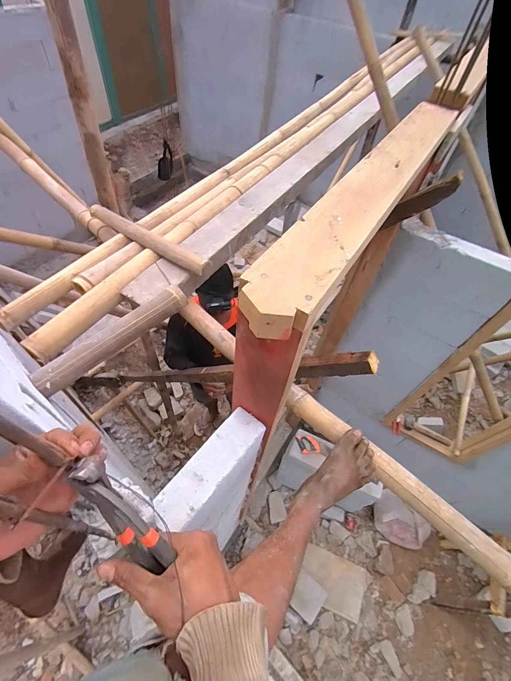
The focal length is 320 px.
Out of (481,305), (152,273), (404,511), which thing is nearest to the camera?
(152,273)

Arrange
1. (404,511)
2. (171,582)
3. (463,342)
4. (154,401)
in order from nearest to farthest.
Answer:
(171,582) < (463,342) < (404,511) < (154,401)

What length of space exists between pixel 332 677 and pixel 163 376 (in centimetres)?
199.3

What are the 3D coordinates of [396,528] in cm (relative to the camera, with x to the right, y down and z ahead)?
(91.9, 122.3, 206.6)

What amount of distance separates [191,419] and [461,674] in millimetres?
2186

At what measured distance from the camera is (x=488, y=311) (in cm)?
112.1

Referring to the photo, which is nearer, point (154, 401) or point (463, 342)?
point (463, 342)

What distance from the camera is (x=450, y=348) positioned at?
1.31 meters

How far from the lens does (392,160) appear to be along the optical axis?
0.63 m

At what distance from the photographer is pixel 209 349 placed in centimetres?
160.1

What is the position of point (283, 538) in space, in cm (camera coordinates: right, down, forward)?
(4.8, 33.9, 54.4)

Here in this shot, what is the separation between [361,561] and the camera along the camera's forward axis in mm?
2050

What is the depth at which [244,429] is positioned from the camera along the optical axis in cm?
65.5

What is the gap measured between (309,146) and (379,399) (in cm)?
129.5

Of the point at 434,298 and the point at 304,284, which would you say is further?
the point at 434,298

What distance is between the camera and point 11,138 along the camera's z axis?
4.382 feet

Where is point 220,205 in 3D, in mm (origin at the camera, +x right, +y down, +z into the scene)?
(-116, -443, 1040)

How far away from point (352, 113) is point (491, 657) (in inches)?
118.39

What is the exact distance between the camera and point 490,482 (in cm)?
175.6

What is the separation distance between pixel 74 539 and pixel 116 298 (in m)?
0.60

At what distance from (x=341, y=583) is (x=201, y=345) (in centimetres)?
172.2

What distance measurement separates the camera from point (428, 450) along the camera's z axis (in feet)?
6.10
